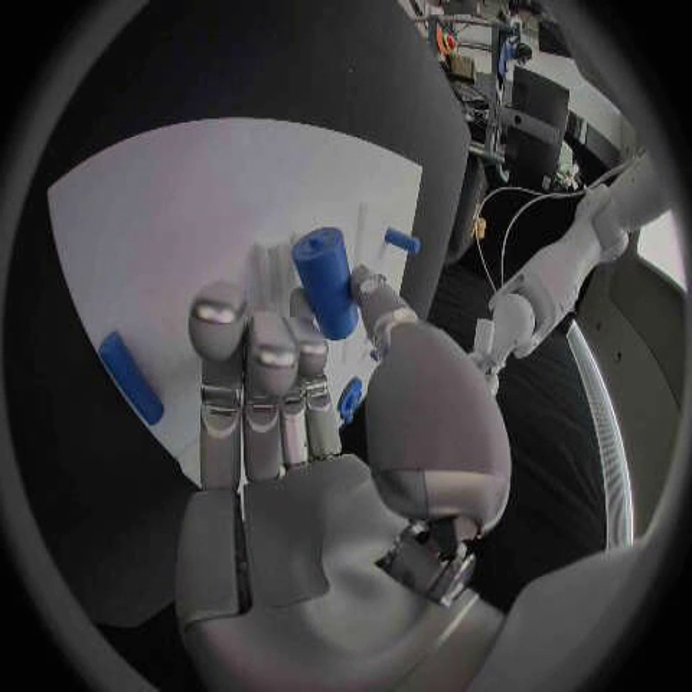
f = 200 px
Depth estimate for the spot at (440, 290), please. Measure in metres.

Its depth is about 1.770 m.

Work out how far the spot at (472, 289) is from the camera's viewpoint. Measure in metres.

About 1.937 m from the camera.

Is distance camera to the spot at (410, 188) smaller than 0.37 m? Reply YES or NO.

YES.

Now determine: the spot at (470, 267) or the spot at (255, 224), which is farther from the camera?

Probably the spot at (470, 267).

Depth to the spot at (270, 294), please. Measure in metres.

The camera is 0.140 m from the spot at (270, 294).

Tell me how far into the scene the spot at (193, 278) sits, measured from the camera. Measure in metres.

Roughly 0.092 m.

